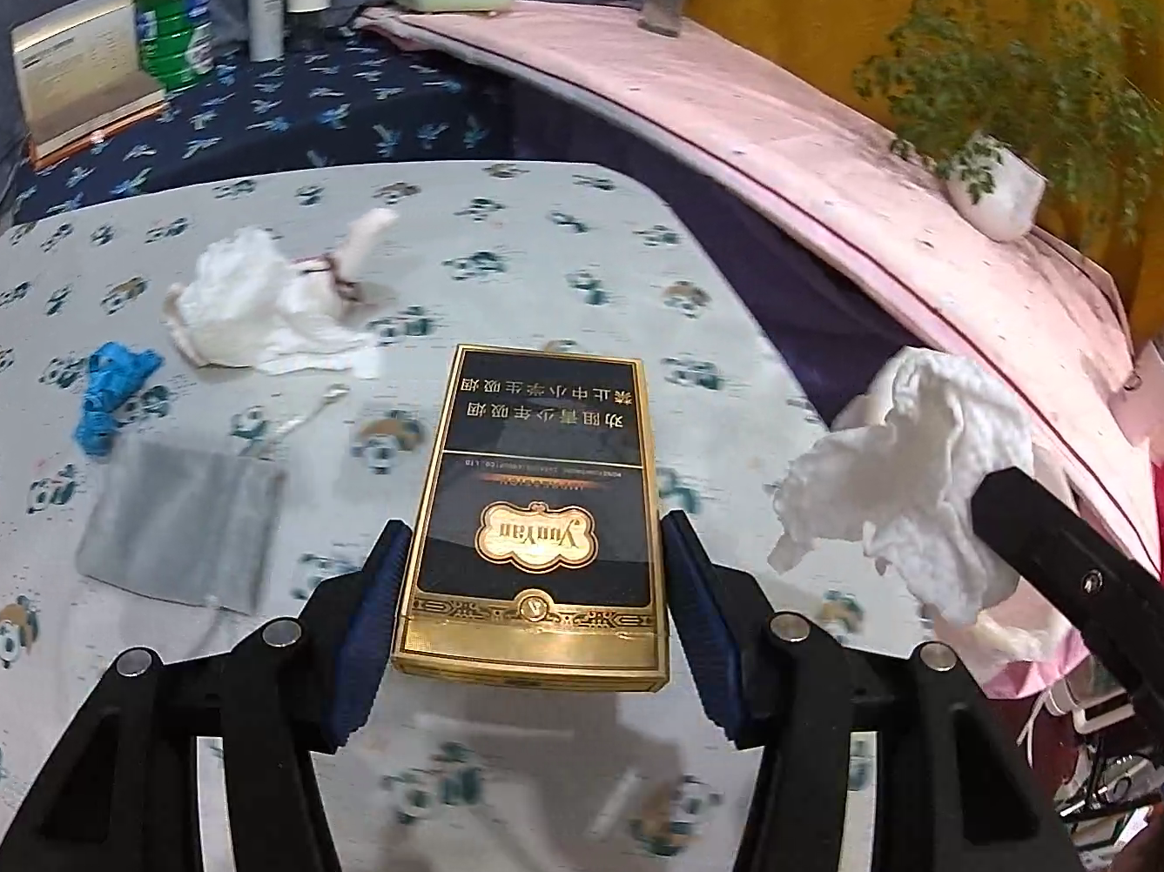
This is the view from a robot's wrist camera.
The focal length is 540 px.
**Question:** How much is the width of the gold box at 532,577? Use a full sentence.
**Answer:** The width of the gold box at 532,577 is 5.3 centimetres.

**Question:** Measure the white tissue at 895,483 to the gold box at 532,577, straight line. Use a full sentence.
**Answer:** In the real scene, the white tissue at 895,483 and the gold box at 532,577 are separated by 8.7 centimetres, point to point.

